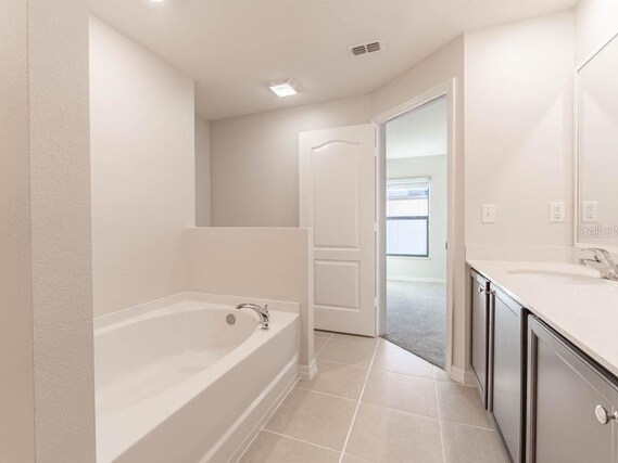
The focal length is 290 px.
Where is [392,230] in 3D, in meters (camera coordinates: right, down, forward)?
(1.71, -0.02, 6.19)

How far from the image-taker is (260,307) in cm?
204

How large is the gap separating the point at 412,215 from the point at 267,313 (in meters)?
4.80

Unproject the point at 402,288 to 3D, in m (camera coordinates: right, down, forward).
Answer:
(1.66, 1.03, 5.38)

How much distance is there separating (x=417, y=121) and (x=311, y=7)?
256 centimetres

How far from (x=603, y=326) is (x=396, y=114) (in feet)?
7.43

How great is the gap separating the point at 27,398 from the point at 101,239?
58.7 inches

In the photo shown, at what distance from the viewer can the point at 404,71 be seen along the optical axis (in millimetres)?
2541

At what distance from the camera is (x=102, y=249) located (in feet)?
5.98

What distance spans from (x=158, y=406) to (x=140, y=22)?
2.21m

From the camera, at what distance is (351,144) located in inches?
115

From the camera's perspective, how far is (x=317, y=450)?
143cm

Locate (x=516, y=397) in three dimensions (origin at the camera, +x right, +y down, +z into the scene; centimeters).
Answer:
(81, 65, 120)

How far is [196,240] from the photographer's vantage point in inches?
96.4

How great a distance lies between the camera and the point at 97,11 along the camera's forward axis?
1740 millimetres

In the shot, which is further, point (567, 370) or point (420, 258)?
point (420, 258)

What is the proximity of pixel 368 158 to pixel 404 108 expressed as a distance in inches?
20.6

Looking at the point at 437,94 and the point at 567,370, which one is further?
the point at 437,94

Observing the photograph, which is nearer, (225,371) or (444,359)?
(225,371)

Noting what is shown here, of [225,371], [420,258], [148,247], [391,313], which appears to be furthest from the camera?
[420,258]

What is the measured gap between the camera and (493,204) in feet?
6.60

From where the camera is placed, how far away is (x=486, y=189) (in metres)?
2.02

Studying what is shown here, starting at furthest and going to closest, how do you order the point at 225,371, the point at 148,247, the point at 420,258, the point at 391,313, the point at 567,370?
the point at 420,258 → the point at 391,313 → the point at 148,247 → the point at 225,371 → the point at 567,370
